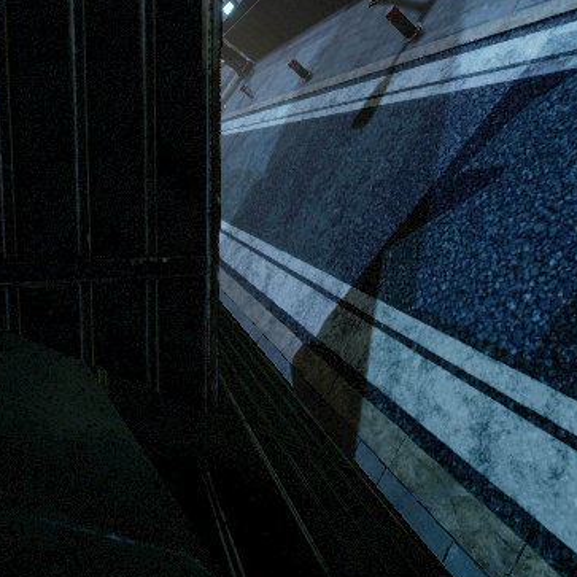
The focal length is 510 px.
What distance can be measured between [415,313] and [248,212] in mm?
6713

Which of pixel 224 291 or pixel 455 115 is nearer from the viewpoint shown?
pixel 455 115

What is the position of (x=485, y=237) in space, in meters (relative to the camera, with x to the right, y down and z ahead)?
(1.74, -0.44, 4.24)

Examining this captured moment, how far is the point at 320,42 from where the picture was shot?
13598mm

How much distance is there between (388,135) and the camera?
691 centimetres

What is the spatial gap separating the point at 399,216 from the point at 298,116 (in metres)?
6.69

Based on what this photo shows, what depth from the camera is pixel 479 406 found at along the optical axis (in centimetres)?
351

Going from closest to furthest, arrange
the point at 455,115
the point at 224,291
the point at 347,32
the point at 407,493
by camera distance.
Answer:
the point at 407,493 → the point at 455,115 → the point at 224,291 → the point at 347,32

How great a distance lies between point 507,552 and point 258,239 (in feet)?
23.3

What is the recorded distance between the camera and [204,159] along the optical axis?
1.23m

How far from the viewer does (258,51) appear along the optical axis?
2068cm

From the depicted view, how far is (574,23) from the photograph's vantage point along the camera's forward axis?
15.1ft

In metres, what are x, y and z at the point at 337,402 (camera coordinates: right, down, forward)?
(0.50, 1.07, 4.90)

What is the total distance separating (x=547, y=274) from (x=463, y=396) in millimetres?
1089

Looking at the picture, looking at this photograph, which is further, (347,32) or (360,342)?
(347,32)

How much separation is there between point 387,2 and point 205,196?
36.4 feet

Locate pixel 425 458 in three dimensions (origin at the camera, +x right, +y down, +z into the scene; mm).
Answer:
(1006, 1218, 3690)

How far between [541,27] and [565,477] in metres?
4.74

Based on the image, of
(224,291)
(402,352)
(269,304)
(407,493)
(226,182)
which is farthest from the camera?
(226,182)

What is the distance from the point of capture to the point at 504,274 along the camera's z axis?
12.6ft

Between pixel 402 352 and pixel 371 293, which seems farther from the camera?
pixel 371 293

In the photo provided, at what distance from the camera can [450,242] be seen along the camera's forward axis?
4621 mm

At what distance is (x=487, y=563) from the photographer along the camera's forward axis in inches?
116
